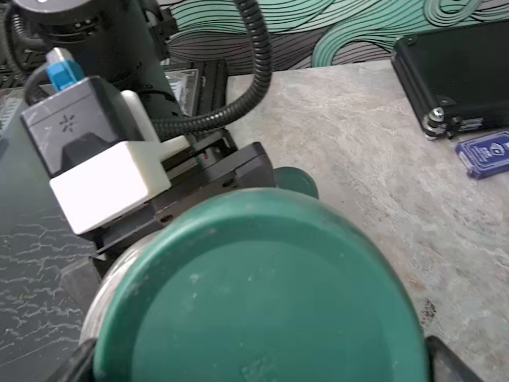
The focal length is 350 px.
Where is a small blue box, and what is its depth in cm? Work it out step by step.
Pixel: (492, 154)
Endpoints: (488, 135), (499, 172)
Size in pixels = sqrt((499 - 488)**2 + (172 - 135)**2) = 39 px
Actual size ~ 6.1 cm
Distance = focal length * actual size / size in pixels = 350 * 6.1 / 39 = 54.7 cm
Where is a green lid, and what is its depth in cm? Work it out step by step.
Pixel: (262, 348)
Endpoints: (101, 330), (420, 330)
Size in pixels = 420 - 101 = 319 px
Actual size ~ 7.1 cm
Distance = focal length * actual size / size in pixels = 350 * 7.1 / 319 = 7.8 cm
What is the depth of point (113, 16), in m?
0.184
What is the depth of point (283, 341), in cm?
7.7
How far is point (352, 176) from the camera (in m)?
0.578
